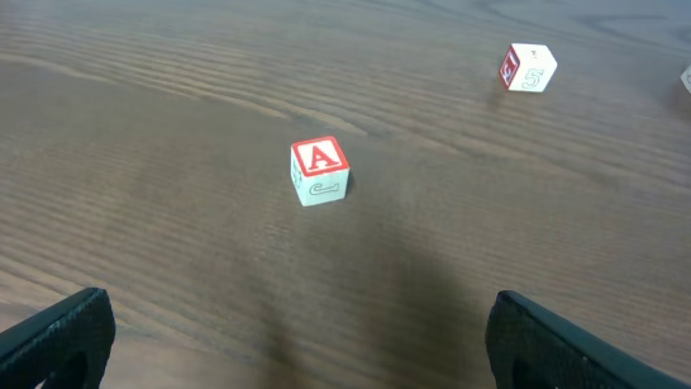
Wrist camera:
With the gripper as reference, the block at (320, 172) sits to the right.
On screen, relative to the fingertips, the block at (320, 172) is higher.
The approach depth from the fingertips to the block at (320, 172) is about 6 inches.
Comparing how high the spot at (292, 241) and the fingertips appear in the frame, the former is higher.
